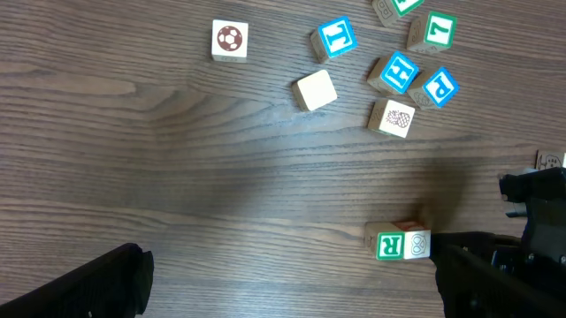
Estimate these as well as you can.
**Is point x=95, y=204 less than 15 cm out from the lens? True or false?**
False.

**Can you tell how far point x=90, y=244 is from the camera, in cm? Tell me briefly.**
Roughly 28.4 cm from the viewpoint.

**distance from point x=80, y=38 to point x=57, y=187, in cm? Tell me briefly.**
14.2 cm or so.

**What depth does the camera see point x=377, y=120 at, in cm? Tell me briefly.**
That's 28.6 cm.

